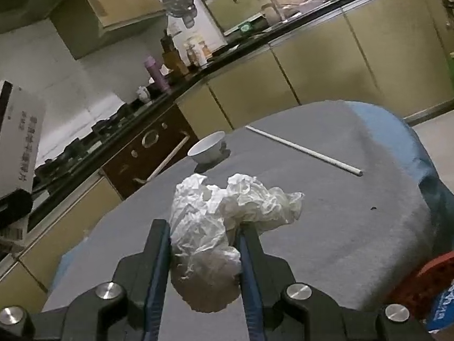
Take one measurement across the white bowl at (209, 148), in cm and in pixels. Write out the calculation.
Physical size ≈ 9.6 cm
Opposite edges: (193, 159), (224, 141)
Size in the image = √((224 − 193)² + (159 − 141)²) = 36 px
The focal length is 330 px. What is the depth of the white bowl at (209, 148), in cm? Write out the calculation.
Distance = focal length × physical size ÷ size in the image = 330 × 9.6 ÷ 36 = 88.0 cm
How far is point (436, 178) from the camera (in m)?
0.376
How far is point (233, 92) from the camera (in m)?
1.848
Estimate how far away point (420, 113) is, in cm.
146.3
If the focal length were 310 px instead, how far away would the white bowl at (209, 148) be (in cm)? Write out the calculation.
Distance = focal length × physical size ÷ size in the image = 310 × 9.6 ÷ 36 = 82.7 cm
